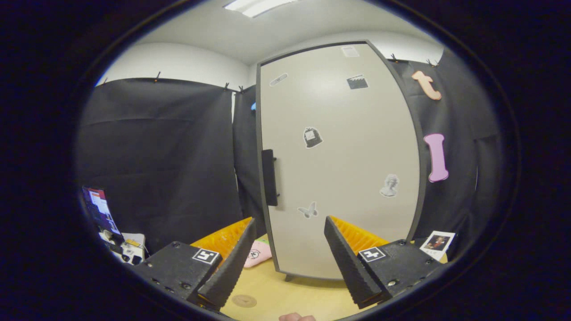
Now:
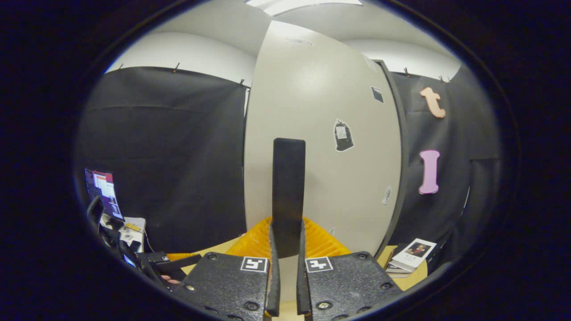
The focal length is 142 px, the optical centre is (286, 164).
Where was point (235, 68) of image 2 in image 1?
[218, 73]
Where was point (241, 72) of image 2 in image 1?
[225, 76]
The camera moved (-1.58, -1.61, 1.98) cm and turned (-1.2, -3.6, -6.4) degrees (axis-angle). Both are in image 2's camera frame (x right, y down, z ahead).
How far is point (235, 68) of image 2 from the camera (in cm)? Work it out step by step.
Match in image 1: (218, 73)
Lens distortion: too large to triangulate
Depth ≈ 129.6 cm
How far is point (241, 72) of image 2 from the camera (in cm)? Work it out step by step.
Match in image 1: (225, 76)
Lens distortion: too large to triangulate
Depth ≈ 131.1 cm
